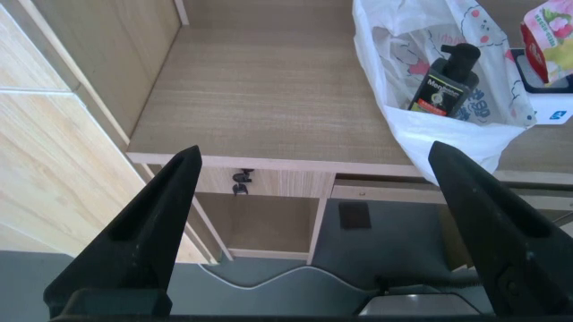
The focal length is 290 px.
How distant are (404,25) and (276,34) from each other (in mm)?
243

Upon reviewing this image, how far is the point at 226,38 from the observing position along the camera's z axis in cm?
57.9

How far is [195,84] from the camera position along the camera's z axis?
0.504 meters

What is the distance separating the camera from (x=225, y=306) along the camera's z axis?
962mm

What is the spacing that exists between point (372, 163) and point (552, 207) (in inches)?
15.78

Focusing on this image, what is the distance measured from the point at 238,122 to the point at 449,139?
0.293 m

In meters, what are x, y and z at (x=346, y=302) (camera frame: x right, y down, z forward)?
(0.201, 0.452, 0.978)

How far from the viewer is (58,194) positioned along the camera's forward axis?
566mm

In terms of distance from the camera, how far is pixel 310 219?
0.926 metres

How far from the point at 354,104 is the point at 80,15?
38.4 cm

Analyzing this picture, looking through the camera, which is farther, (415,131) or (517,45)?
(517,45)

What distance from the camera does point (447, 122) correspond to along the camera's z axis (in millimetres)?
342

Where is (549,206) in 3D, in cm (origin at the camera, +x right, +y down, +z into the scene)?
(48.6, 7.3, 54.0)

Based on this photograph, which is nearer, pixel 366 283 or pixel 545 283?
pixel 545 283

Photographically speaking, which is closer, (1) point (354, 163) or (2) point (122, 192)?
(1) point (354, 163)

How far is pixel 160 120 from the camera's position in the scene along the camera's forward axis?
1.505 ft

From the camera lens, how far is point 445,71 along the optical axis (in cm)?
38.1

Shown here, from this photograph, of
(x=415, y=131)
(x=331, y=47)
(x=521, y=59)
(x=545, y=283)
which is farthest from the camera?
(x=331, y=47)

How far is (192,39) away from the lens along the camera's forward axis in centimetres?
57.7

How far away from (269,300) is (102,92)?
2.703 ft

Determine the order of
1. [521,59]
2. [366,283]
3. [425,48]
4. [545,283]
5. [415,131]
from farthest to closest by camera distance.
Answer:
1. [366,283]
2. [425,48]
3. [521,59]
4. [415,131]
5. [545,283]

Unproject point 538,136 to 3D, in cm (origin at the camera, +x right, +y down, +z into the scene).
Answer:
(39.9, -4.8, 46.1)

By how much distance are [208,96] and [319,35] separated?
0.267 m
